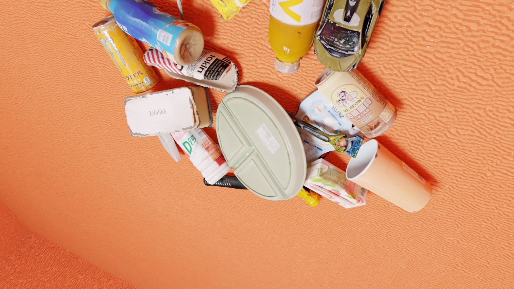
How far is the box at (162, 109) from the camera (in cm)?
72.1
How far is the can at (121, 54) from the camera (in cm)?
70.9
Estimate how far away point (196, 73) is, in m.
0.61
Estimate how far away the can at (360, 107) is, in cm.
53.2
